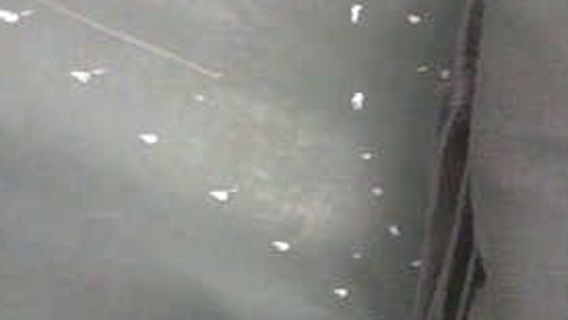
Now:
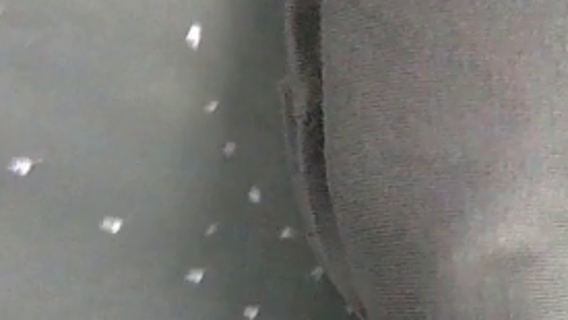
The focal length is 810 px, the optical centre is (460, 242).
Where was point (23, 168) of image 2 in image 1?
[225, 193]
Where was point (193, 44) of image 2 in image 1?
[356, 106]
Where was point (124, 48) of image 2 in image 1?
[304, 106]
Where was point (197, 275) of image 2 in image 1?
[342, 290]
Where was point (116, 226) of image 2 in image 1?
[285, 245]
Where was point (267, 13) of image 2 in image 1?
[416, 82]
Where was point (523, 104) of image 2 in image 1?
moved
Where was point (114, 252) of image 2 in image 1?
[281, 266]
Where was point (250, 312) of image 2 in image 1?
out of view
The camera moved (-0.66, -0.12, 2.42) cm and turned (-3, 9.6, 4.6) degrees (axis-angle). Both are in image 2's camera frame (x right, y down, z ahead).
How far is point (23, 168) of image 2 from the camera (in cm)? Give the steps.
In image 1: (225, 193)
Lens distortion: small
Corrected for the turn = (225, 193) rotated by (3, -9.6, -4.6) degrees = (62, 172)
Parallax in x = 62 - 23 = 39 px
Pixels from centre = 62 - 460 = -398 px
Depth = (focal length × move right - pixels from centre × move ahead) / parallax = (810 × (-0.66) - (-398) × 2.42) / 39 = (-534.6 - (-963.16)) / 39 = 428.56 / 39 = 11.0 cm
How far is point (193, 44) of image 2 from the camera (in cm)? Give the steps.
In image 1: (356, 106)
Lens distortion: small
Corrected for the turn = (356, 106) rotated by (3, -9.6, -4.6) degrees = (199, 71)
Parallax in y = 71 - 44 = 27 px
Pixels from centre = 71 - 242 = -171 px
Depth = (focal length × move down - pixels from centre × move ahead) / parallax = (810 × (-0.12) - (-171) × 2.42) / 27 = (-97.2 - (-413.82)) / 27 = 316.62 / 27 = 11.7 cm
